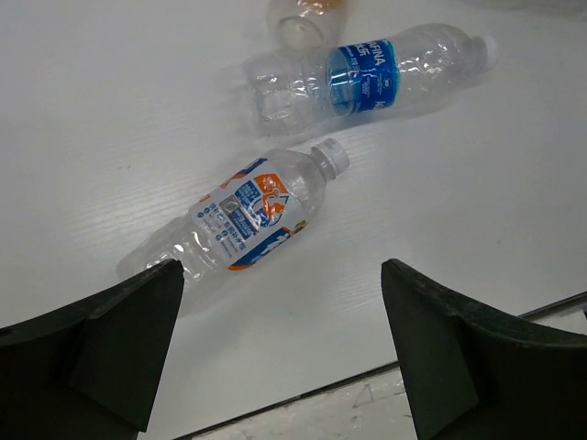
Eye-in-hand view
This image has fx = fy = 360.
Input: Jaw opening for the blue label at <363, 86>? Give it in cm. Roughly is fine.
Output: It's about 6 cm across.
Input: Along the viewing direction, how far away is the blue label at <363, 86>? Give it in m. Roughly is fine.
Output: That's 0.28 m.
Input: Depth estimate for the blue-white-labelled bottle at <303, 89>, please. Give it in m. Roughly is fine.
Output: It's about 0.28 m away.
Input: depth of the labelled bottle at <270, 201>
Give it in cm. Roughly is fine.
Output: I'd say 26 cm.
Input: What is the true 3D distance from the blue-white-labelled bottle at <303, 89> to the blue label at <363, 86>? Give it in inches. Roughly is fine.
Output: My estimate is 2 in.
